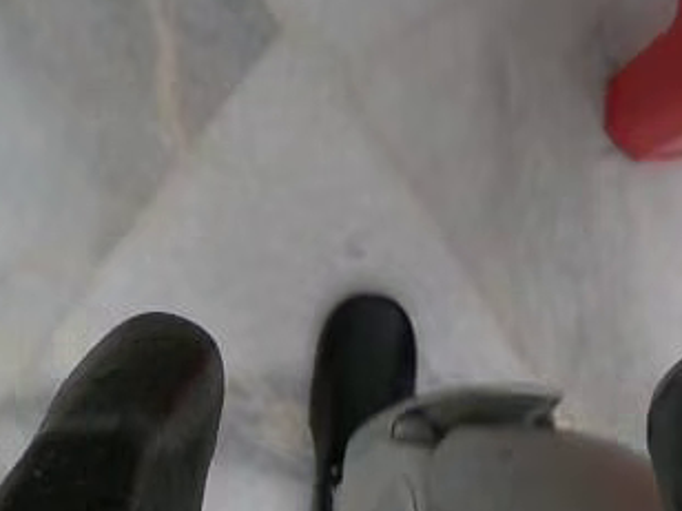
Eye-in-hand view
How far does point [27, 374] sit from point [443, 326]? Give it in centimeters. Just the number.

28.3

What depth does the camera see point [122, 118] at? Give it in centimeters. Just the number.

60.7

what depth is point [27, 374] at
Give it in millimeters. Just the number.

603

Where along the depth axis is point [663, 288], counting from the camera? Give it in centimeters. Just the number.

61.5

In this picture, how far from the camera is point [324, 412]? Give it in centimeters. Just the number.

58.0

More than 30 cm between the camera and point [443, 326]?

Yes

